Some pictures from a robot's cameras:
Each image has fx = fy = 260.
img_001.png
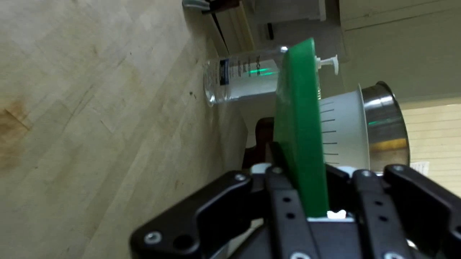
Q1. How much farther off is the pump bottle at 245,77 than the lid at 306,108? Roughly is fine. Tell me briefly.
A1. Approximately 408 millimeters.

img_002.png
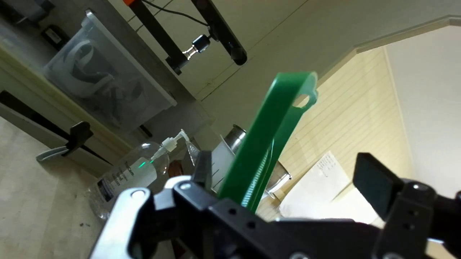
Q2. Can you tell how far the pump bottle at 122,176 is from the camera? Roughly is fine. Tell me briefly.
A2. Estimated at 593 millimeters.

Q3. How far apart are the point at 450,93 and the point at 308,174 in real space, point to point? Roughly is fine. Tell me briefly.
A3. Approximately 1273 millimeters.

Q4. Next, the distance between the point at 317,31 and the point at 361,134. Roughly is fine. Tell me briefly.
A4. Approximately 1743 millimeters.

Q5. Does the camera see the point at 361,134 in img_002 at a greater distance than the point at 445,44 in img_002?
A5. Yes

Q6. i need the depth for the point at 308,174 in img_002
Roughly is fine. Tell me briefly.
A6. Looks like 2541 millimeters.

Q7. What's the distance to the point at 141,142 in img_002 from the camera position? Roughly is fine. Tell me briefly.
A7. 1239 millimeters.

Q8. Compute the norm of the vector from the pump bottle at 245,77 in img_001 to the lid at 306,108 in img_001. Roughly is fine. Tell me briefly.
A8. About 420 millimeters.

